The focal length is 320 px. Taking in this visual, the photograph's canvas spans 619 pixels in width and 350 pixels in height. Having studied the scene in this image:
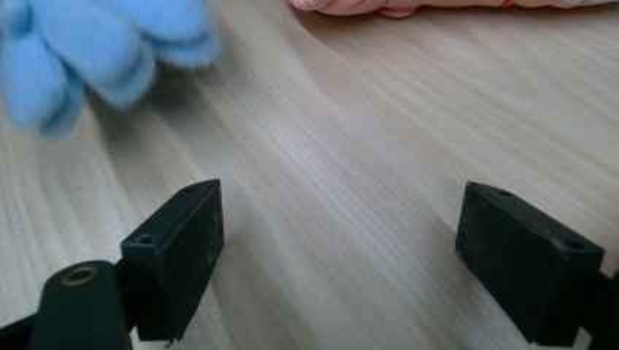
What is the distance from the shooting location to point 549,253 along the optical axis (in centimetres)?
6.1

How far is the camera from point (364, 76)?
0.464 ft

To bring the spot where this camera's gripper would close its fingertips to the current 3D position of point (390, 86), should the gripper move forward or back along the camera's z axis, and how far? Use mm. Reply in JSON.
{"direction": "forward", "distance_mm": 26}

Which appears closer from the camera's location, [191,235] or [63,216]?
[191,235]

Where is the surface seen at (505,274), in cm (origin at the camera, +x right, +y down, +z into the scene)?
(4.6, 2.3, 7.3)

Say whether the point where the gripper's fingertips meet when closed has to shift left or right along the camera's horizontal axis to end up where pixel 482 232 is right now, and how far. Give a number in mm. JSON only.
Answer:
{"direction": "right", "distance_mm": 35}

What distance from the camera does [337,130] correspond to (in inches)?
4.98

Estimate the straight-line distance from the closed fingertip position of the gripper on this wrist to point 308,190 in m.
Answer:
0.009

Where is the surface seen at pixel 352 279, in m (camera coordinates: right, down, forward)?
(0.014, 0.032, 0.098)

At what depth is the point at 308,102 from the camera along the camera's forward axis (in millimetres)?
133

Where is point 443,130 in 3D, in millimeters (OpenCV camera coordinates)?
(54, -18, 127)

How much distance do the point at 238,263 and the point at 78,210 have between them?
0.200ft

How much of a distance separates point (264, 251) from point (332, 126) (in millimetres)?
56

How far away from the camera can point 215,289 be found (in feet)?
0.32

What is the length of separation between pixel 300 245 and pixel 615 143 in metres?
0.13

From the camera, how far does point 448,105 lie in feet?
0.44

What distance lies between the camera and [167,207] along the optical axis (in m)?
0.07

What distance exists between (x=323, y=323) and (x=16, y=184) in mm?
120

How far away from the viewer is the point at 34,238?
0.345 ft

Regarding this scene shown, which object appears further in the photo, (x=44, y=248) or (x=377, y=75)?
(x=377, y=75)

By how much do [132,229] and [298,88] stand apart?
0.277ft

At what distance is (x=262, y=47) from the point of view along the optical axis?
151mm

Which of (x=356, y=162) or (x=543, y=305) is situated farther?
(x=356, y=162)

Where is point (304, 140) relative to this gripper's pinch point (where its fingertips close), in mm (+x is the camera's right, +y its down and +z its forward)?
(-11, -20, 12)

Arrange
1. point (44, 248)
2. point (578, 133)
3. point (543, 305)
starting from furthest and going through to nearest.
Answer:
point (578, 133) → point (44, 248) → point (543, 305)

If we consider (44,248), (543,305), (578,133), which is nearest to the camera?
(543,305)

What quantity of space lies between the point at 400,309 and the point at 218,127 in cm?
9.3
